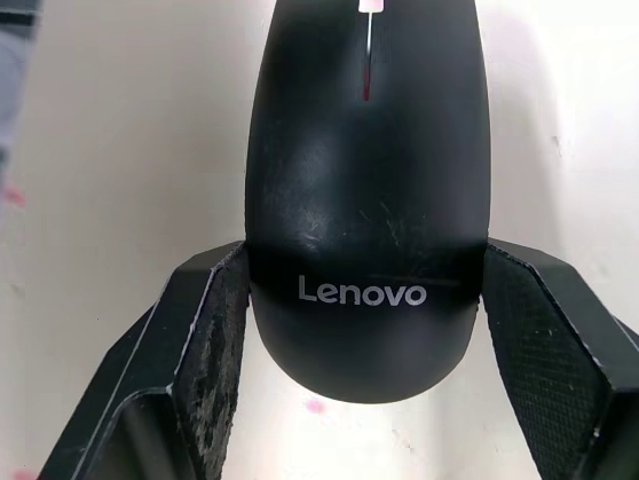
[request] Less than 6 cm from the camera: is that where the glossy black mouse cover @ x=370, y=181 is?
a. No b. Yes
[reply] a
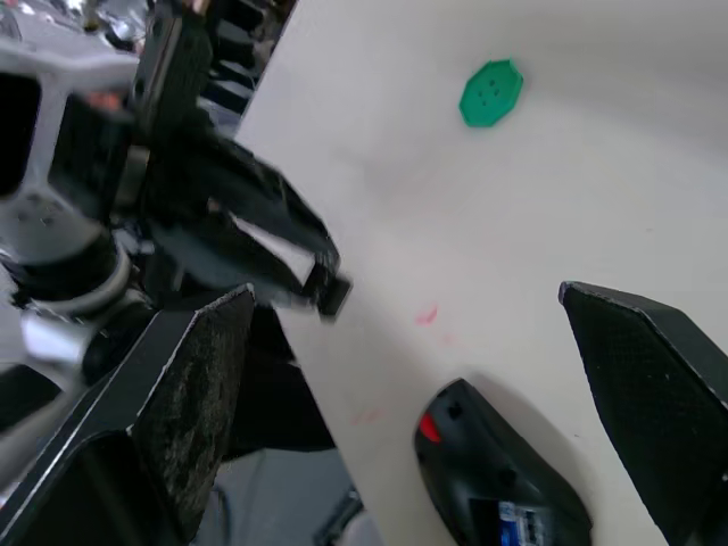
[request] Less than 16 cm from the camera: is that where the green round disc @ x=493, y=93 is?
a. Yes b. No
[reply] b
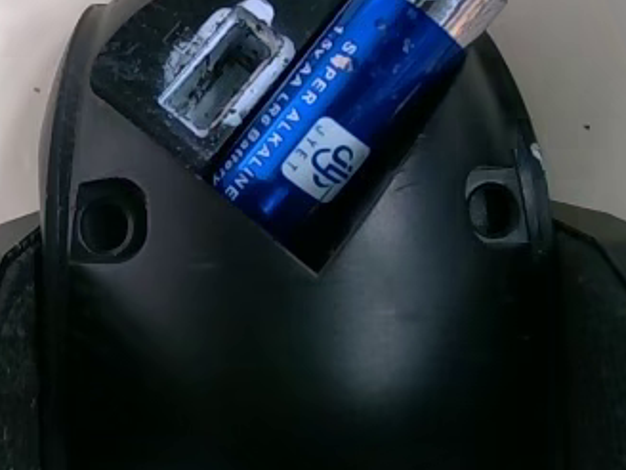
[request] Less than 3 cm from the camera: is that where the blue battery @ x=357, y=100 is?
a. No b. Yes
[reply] a
